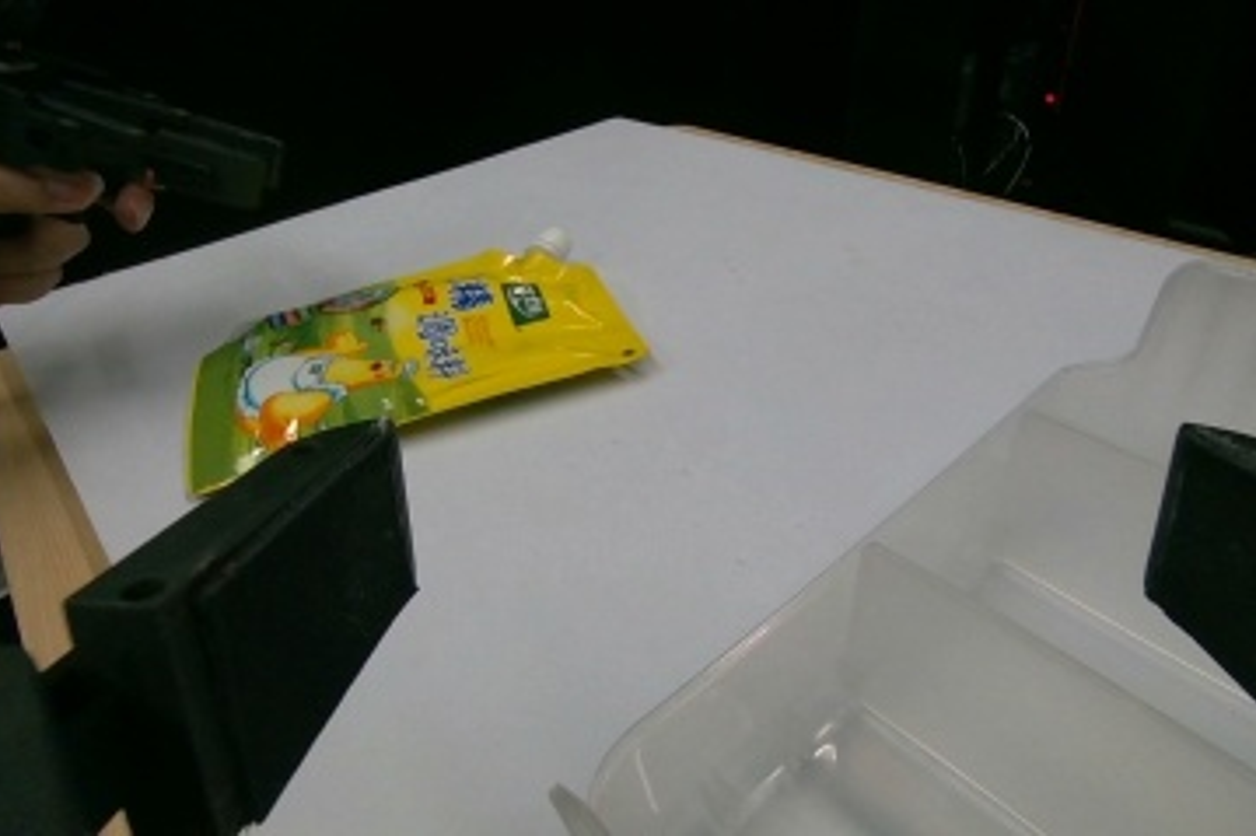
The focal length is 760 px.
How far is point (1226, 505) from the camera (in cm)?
8.0
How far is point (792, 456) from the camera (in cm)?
30.7
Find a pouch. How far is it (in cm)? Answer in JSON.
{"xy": [404, 355], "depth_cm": 36.4}
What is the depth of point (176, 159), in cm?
32.3
